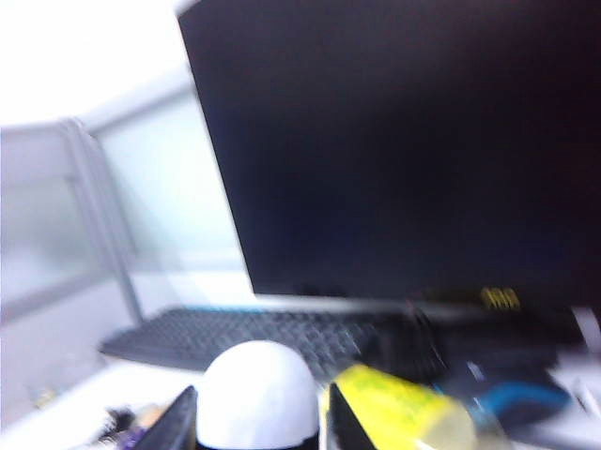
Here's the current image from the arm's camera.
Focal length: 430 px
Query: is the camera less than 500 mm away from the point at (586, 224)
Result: Yes.
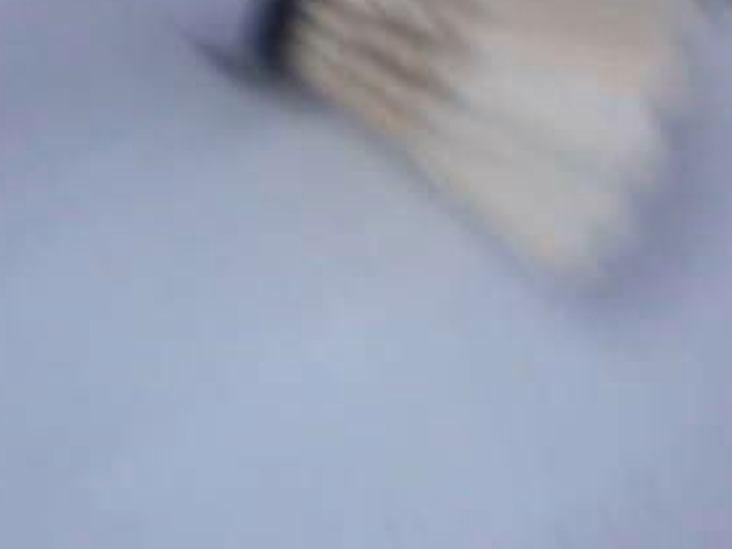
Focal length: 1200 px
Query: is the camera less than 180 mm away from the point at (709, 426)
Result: No.
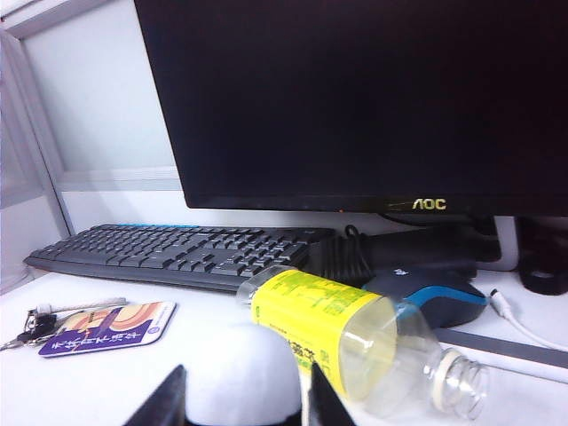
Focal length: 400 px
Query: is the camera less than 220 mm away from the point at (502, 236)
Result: No.
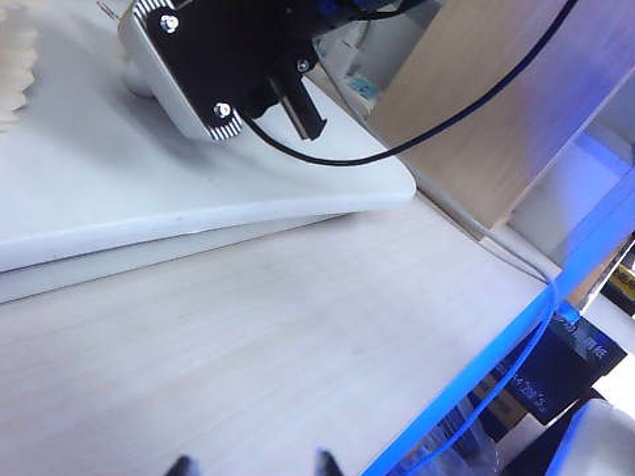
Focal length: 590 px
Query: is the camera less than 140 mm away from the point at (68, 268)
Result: No.
